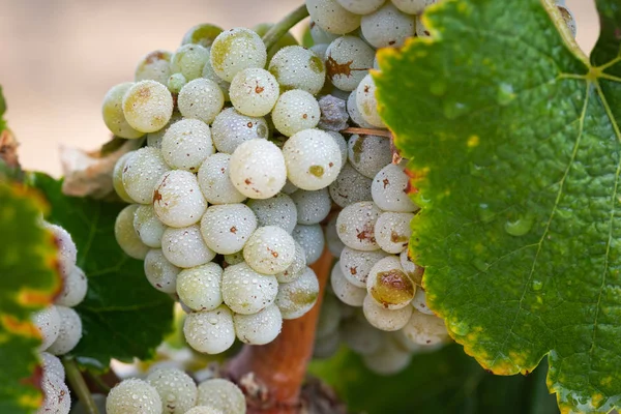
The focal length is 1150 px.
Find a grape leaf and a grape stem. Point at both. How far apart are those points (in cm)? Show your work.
Grape leaf: pixel (110, 284), depth ≈ 31.0 cm
Grape stem: pixel (285, 26), depth ≈ 27.2 cm
Gap across the image ≈ 8.0 cm
Depth gap = 31.0 − 27.2 = 3.8 cm
Total distance = √(gap across the image² + depth gap²) = √(8.0² + 3.8²) = 8.9 cm
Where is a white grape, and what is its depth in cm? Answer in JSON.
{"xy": [312, 159], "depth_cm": 24.9}
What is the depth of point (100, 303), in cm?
30.8
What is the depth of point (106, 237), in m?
0.311
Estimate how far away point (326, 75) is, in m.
0.267
